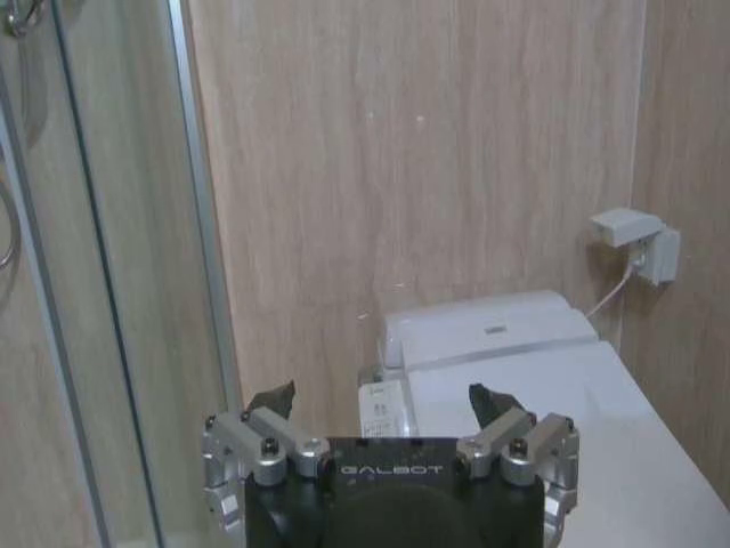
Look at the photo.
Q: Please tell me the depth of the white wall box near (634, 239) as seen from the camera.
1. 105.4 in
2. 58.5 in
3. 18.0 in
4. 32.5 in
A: 4.
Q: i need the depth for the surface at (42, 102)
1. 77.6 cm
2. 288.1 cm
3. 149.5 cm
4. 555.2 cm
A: 1.
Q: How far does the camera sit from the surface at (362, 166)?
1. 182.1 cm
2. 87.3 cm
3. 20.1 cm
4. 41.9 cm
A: 2.
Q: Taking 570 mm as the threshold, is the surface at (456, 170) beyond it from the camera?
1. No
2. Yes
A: 2.
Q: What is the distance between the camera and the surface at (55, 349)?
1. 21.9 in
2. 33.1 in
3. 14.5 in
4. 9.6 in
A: 1.
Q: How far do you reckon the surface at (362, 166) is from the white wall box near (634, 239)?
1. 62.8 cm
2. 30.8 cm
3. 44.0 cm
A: 1.
